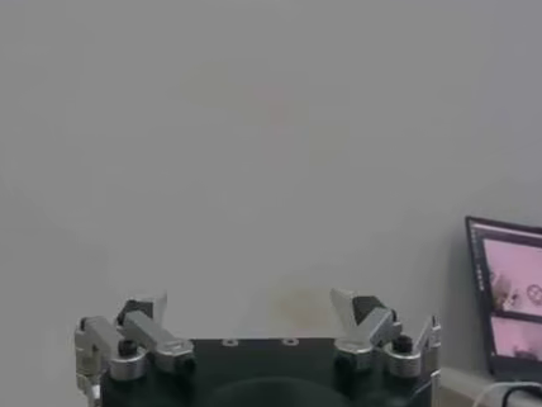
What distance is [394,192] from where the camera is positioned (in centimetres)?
74.3

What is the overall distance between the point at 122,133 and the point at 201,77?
16.8 centimetres

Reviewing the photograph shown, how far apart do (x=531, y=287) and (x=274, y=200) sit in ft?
1.448

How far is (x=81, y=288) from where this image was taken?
0.635m

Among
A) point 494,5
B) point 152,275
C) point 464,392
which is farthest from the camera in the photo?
point 494,5

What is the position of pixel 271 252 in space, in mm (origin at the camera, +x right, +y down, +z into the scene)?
(-1, 81, 691)

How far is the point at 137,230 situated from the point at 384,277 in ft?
1.364

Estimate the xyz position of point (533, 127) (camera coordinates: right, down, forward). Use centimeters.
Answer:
(47.6, -13.9, 80.5)

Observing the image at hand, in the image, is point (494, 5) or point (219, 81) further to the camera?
point (494, 5)

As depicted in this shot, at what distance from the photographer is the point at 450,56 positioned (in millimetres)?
807

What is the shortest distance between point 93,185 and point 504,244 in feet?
2.283

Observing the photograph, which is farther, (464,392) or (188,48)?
(188,48)

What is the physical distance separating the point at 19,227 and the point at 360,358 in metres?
0.648

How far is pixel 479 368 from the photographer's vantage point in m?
0.716

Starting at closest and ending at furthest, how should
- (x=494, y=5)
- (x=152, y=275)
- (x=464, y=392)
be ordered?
1. (x=464, y=392)
2. (x=152, y=275)
3. (x=494, y=5)

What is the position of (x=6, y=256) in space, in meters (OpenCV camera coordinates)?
(-0.421, 0.085, 0.623)

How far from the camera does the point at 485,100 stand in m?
0.805

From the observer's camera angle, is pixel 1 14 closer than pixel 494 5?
Yes

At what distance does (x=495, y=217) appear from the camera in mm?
764

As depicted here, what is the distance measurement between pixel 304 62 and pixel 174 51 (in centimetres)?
23.3

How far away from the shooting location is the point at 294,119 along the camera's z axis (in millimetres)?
736

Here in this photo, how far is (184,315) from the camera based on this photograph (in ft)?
2.145

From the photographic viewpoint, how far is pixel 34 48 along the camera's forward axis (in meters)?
0.676
